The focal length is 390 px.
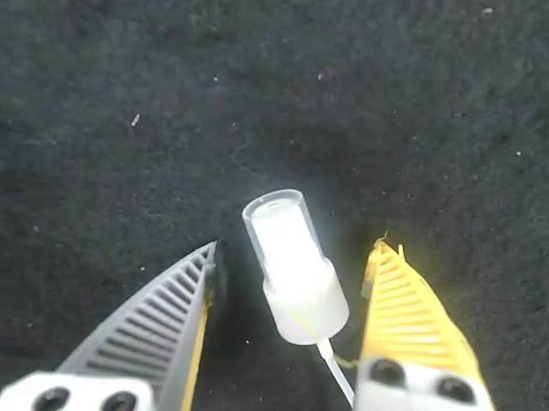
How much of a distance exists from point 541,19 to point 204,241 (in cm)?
11.6

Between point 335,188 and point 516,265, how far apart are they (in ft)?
0.248

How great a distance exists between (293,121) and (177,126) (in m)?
0.032

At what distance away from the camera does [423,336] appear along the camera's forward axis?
0.087 m

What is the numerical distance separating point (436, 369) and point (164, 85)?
0.298 ft

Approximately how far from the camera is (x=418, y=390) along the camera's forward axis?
2.87 inches

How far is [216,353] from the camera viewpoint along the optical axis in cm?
13.8

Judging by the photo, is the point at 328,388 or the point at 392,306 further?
the point at 328,388

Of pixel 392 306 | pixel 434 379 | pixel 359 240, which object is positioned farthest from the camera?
pixel 359 240

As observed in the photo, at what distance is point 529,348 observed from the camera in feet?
0.504

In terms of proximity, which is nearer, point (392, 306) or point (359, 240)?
point (392, 306)

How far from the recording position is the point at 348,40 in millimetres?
103

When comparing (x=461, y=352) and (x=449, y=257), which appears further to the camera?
(x=449, y=257)

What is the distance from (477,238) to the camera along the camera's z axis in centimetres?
13.3

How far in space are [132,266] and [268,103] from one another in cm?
6.4

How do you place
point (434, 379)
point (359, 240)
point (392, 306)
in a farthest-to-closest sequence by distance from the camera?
point (359, 240)
point (392, 306)
point (434, 379)

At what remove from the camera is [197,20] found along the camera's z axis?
0.098 meters

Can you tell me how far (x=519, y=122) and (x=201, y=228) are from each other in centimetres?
10.3

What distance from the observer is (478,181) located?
125 millimetres

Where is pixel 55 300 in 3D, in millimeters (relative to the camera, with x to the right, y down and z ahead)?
(-65, 31, 123)

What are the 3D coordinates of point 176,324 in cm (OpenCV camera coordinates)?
(-2.1, 3.0, 9.5)

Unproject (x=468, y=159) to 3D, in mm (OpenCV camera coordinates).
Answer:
(64, -13, 121)

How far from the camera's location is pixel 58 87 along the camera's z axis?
10.1cm
